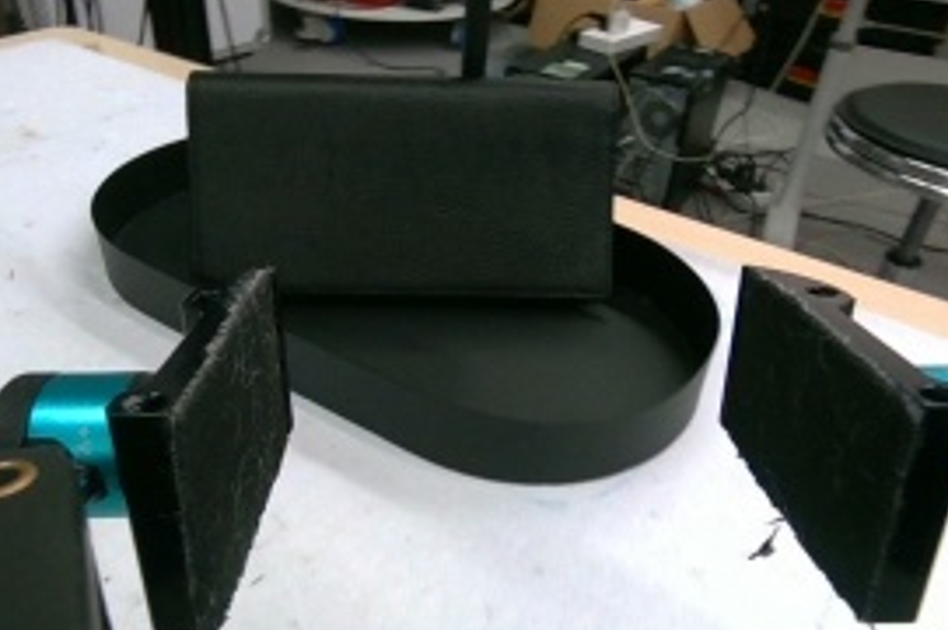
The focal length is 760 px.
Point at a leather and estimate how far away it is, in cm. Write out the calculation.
Pixel: (418, 187)
Endpoints: (191, 181), (611, 192)
Apparent span = √((611 - 191)² + (192 - 181)²) = 420 px
True span ≈ 18.2 cm
Distance from the camera = focal length · true span / apparent span = 760 · 18.2 / 420 = 32.9 cm
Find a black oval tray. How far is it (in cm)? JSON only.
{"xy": [526, 390], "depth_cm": 30.3}
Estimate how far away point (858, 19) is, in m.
1.423
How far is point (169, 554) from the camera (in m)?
0.075
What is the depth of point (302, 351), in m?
0.278
